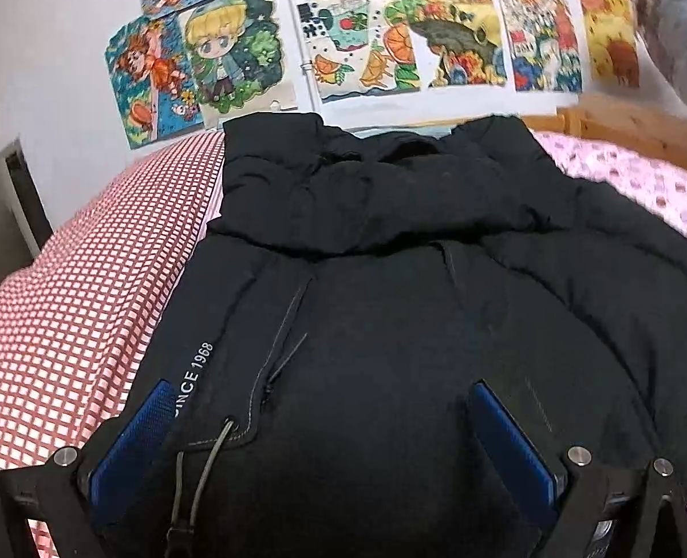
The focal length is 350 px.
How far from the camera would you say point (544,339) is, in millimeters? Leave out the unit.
173

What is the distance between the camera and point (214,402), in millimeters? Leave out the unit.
144

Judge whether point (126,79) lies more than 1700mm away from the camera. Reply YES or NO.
NO

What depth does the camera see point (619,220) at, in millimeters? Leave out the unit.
307

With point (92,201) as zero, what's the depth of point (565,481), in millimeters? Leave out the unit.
-316

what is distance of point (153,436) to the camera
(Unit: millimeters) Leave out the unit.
89

